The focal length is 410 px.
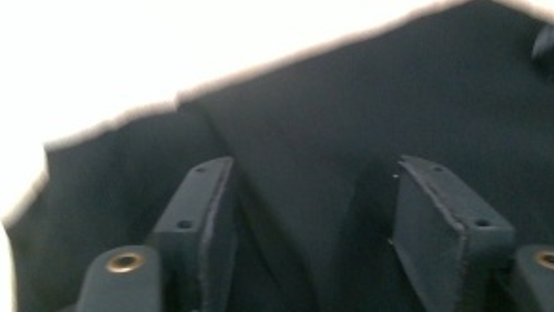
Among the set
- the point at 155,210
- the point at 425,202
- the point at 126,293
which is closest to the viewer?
the point at 126,293

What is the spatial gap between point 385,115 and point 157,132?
0.114 metres

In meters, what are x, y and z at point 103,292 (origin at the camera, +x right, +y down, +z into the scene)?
(-0.027, 0.021, 0.064)

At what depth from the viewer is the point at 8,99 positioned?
0.715ft

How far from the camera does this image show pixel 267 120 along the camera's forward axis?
0.201m

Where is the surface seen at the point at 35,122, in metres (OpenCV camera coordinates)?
(-0.124, -0.017, 0.211)

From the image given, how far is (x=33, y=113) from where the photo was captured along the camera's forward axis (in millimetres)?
214

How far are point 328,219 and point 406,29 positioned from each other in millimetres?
142

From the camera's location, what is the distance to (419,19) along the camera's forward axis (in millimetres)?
256

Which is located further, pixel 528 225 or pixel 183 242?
pixel 528 225

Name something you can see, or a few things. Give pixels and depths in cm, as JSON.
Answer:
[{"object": "cloth", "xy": [406, 115], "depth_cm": 21.5}]

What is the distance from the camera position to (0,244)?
0.173 metres

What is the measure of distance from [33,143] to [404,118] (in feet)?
0.615

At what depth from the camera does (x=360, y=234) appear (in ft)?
0.560

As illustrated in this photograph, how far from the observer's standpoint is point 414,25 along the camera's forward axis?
0.253 meters

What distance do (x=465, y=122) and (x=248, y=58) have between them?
12.7cm

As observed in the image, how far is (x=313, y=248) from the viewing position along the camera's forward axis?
0.162 meters

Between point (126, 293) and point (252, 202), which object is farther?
point (252, 202)
